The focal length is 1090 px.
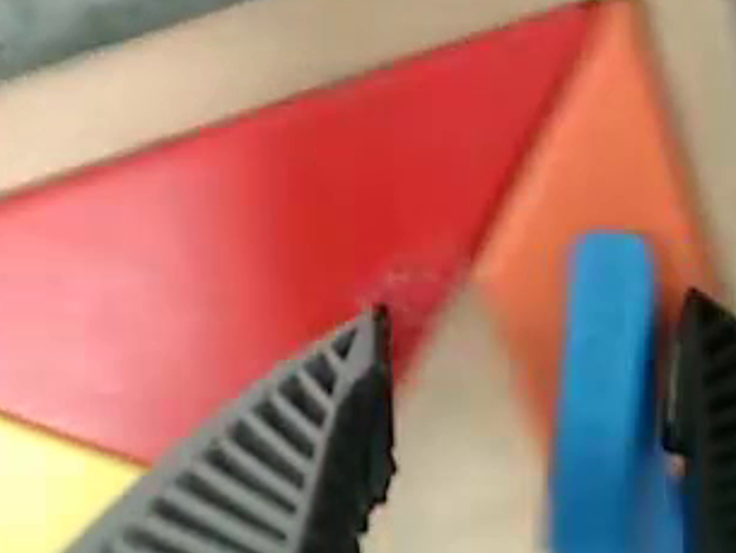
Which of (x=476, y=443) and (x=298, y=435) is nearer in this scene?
(x=298, y=435)

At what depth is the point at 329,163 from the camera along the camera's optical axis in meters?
0.12

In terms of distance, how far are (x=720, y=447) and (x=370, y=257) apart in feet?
0.15

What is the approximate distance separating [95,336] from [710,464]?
71mm

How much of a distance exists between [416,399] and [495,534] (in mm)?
24

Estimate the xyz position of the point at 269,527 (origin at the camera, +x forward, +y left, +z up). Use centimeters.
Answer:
(9.5, 0.8, -2.1)

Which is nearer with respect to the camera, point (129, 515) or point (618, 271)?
point (129, 515)

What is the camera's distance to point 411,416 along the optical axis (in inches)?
5.44

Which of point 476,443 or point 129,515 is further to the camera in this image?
point 476,443

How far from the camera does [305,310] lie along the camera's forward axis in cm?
12.9

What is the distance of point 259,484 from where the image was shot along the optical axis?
0.10 metres

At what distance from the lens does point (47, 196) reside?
0.12 m

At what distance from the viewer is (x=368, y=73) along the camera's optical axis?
11.8 cm

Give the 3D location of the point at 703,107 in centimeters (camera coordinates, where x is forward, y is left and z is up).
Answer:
(12.0, -3.8, 1.9)

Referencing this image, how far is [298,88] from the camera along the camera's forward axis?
11.9cm

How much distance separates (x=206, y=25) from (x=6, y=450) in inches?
2.20

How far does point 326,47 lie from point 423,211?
0.02m

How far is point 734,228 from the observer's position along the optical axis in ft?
0.42

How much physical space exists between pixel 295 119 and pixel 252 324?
0.083ft

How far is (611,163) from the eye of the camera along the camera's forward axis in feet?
0.41

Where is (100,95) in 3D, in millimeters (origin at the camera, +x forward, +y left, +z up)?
(119, 28, 19)
